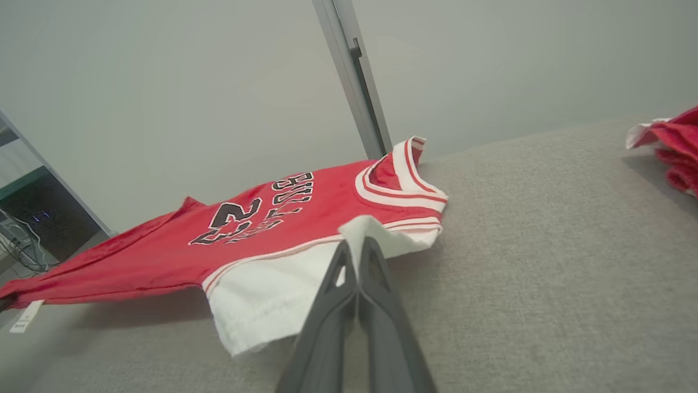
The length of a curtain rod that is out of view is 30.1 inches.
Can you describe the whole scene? A red sports jersey with black lettering and white trim is spread on a grey surface, with a gripper's jaws holding its white edge. Another piece of red and white fabric sits at the right edge. Behind them is a pale, plain backdrop with a metallic strip running up it, and some cables show at the far left.
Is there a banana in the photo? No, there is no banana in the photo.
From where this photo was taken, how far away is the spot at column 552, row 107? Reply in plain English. The range from the camera to the spot at column 552, row 107 is 23.4 in.
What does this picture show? A gripper is pinching the white edge of a red sports jersey that is lying on a grey surface.
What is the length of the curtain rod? The curtain rod is 30.1 inches long.
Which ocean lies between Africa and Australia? The Indian Ocean
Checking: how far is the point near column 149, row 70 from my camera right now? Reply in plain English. The distance between the lens and the point near column 149, row 70 is 28.1 in.
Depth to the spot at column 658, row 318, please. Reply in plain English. In camera coordinates, the spot at column 658, row 318 has a depth of 5.2 in.
